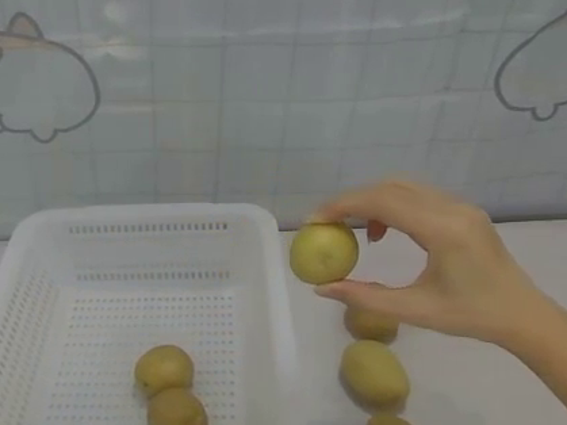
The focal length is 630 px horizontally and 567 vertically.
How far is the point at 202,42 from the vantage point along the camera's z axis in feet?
1.924

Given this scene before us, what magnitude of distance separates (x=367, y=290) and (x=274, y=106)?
32.3 cm

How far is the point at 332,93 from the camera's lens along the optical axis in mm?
650

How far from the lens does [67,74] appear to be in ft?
1.937

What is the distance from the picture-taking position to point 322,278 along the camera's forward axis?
1.253 ft

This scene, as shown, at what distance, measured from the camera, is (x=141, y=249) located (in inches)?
26.35

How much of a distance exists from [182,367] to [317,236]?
0.259 metres

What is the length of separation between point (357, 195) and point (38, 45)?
1.217ft

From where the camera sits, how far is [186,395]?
0.551m

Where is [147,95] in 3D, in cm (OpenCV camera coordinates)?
(-13.8, -13.2, 62.4)

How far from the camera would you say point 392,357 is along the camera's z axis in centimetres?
61.7

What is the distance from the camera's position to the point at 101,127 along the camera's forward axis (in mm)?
644

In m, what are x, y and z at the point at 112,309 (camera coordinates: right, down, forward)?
(-0.182, 0.113, 0.669)

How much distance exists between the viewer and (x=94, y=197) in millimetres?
717

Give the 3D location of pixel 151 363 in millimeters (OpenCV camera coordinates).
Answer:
(-118, 148, 575)
